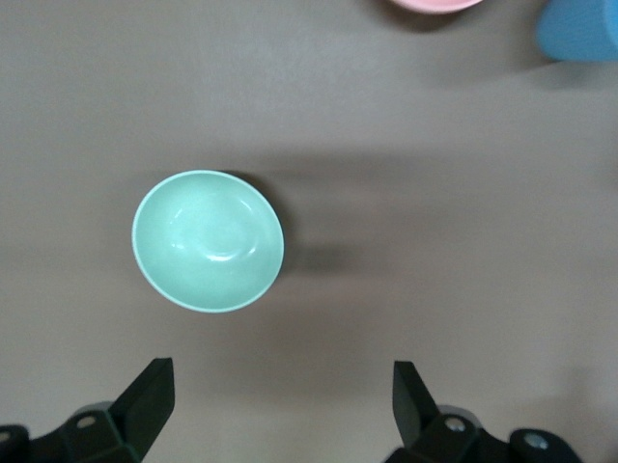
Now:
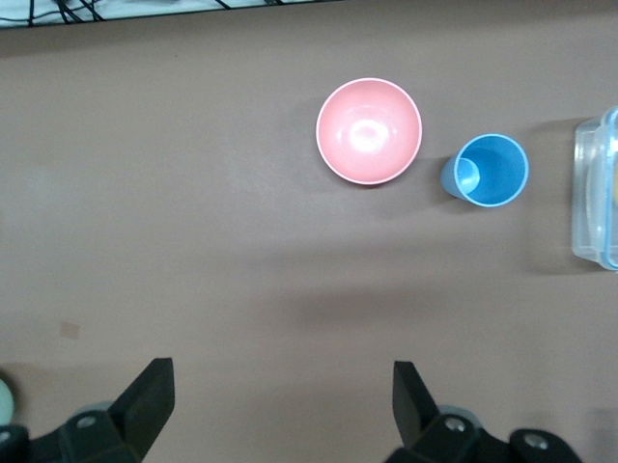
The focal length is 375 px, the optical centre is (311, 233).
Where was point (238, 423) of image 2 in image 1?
[200, 359]
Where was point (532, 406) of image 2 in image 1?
[577, 358]
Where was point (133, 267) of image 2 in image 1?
[34, 134]
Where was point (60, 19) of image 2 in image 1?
out of view
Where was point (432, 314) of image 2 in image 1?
[478, 237]
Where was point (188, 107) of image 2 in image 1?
out of view
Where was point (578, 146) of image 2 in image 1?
out of view
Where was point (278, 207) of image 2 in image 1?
[269, 52]
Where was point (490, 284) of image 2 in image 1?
[567, 201]
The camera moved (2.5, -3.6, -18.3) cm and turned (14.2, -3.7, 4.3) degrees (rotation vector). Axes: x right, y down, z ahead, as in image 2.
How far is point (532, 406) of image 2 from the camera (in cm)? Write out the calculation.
Same point in image 1: (577, 358)
Lens distortion: small
Corrected for the turn = (577, 358) rotated by (-14.2, 3.7, -4.3) degrees = (666, 457)
Parallax in x = 666 − 532 = 134 px
Pixels from centre = 666 − 311 = 355 px
Depth = (focal length × move right − pixels from centre × move ahead) / parallax = (375 × 2.5 − 355 × (-18.3)) / 134 = (937.5 − (-6496.5)) / 134 = 7434 / 134 = 55.5 cm
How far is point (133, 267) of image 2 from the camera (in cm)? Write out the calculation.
Same point in image 1: (34, 134)
Lens distortion: small
Corrected for the turn = (34, 134) rotated by (-14.2, 3.7, -4.3) degrees = (74, 250)
Parallax in x = 74 − 133 = -59 px
Pixels from centre = 74 − 311 = -237 px
Depth = (focal length × move right − pixels from centre × move ahead) / parallax = (375 × 2.5 − (-237) × (-18.3)) / (-59) = (937.5 − 4337.1) / (-59) = -3399.6 / (-59) = 57.6 cm
